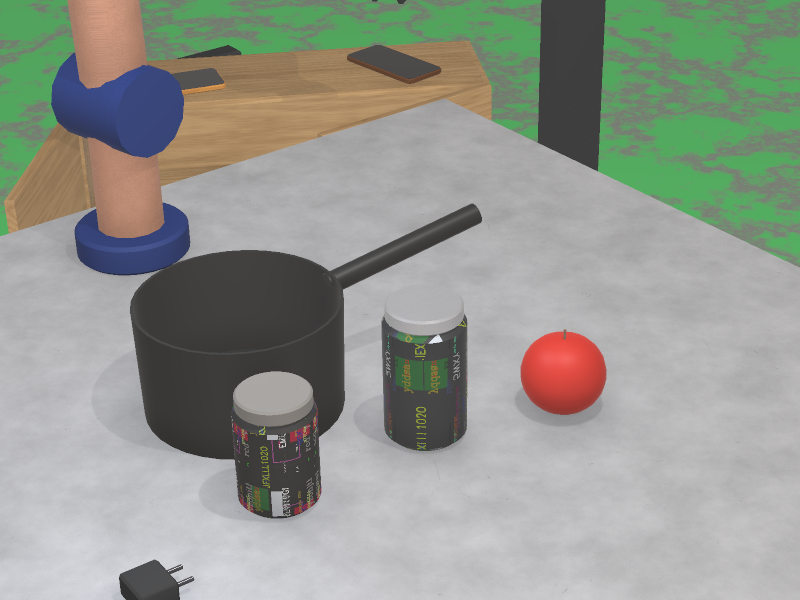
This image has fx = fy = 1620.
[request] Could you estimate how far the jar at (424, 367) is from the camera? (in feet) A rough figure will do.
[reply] 5 feet
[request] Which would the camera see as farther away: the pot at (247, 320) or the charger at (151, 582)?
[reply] the pot
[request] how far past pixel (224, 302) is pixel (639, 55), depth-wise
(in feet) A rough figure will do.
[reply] 10 feet
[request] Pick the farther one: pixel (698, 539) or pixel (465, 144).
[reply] pixel (465, 144)
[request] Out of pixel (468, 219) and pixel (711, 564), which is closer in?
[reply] pixel (711, 564)
